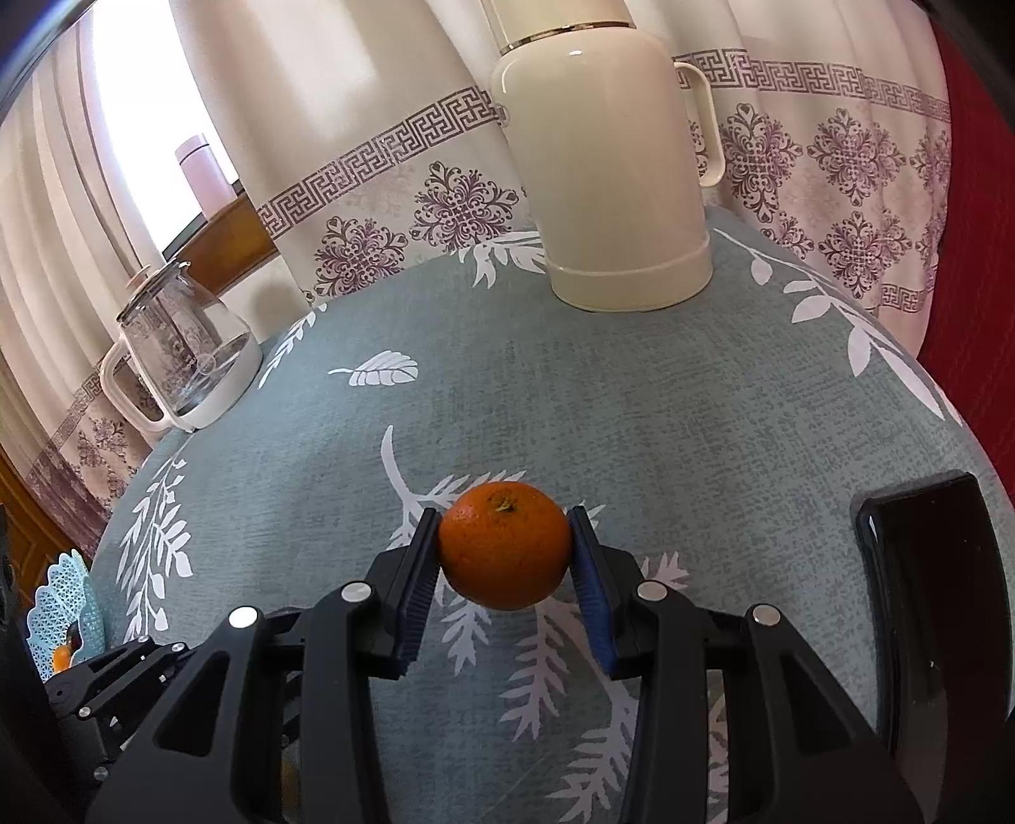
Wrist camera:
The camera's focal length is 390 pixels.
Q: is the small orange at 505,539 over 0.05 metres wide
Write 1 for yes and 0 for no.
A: 0
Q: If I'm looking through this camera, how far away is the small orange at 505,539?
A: 9.8 centimetres
